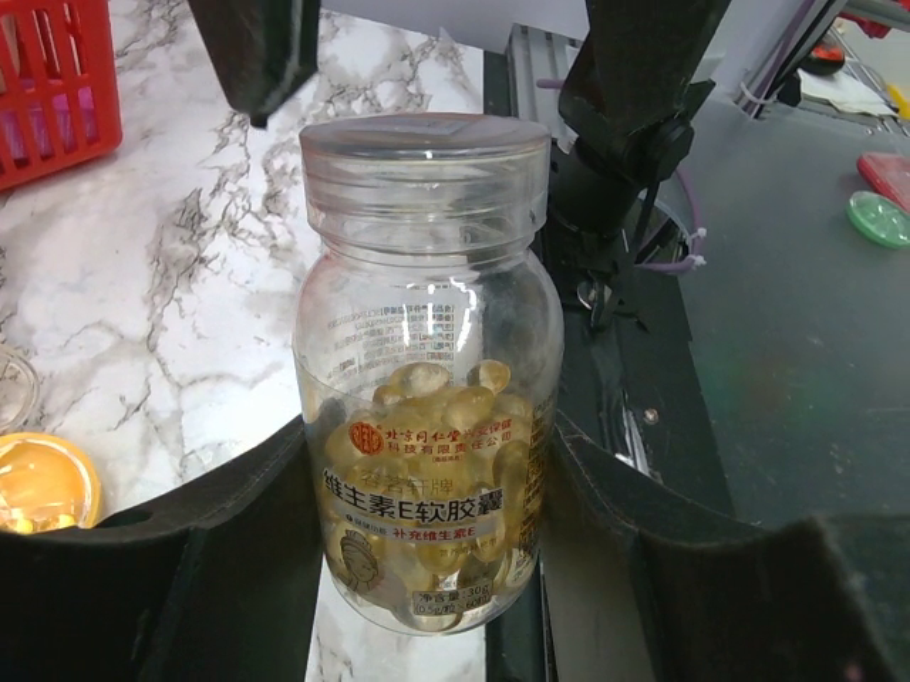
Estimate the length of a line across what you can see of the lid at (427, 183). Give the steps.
Physical span ~ 3.5 cm
Endpoints: (306, 183), (546, 183)
Apparent span = 546 - 306 = 240 px
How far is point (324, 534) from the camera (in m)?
0.118
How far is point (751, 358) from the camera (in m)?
0.421
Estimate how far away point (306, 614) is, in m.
0.117
